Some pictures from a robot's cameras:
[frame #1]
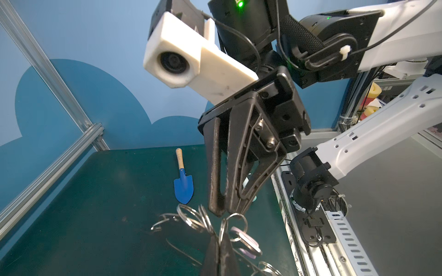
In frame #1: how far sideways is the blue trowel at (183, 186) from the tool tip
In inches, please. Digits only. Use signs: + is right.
-4.0
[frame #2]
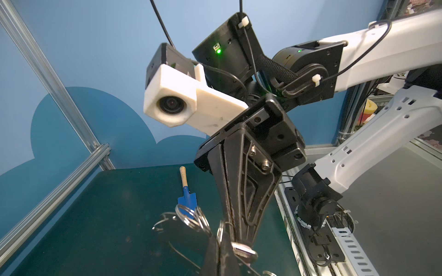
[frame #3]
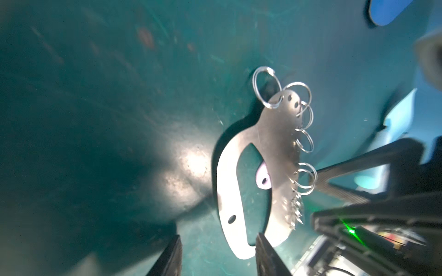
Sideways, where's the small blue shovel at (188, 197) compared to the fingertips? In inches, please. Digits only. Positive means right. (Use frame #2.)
-3.5
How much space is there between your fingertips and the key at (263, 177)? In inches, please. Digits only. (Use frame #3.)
2.3
